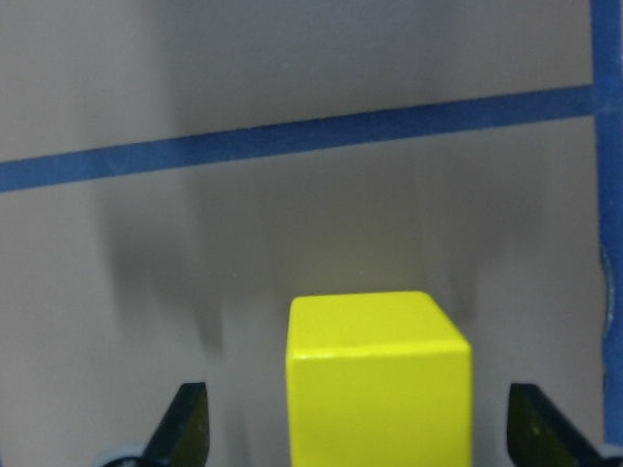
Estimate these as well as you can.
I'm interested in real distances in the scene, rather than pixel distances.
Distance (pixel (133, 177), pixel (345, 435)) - 11 cm
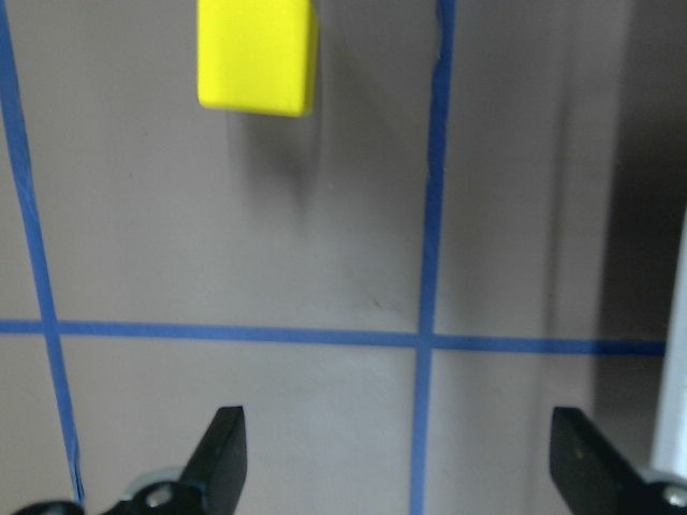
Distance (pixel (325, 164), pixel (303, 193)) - 2 cm
